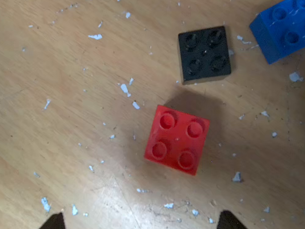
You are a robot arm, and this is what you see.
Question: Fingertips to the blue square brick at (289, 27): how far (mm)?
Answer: Around 144 mm.

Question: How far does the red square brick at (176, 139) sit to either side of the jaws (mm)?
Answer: Right by 23 mm.

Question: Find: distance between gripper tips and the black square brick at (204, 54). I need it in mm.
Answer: Around 104 mm.

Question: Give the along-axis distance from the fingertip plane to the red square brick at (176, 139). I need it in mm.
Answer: Around 37 mm.

